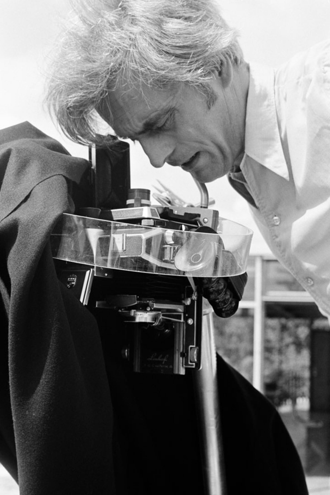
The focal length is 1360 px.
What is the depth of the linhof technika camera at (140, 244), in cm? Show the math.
Opposite edges: (88, 156), (247, 267)
Real size: about 23.0 cm
Size in the image = sqrt((247 - 88)^2 + (267 - 156)^2) = 194 px
Depth = focal length * real size / size in the image = 1360 * 23.0 / 194 = 161.2 cm
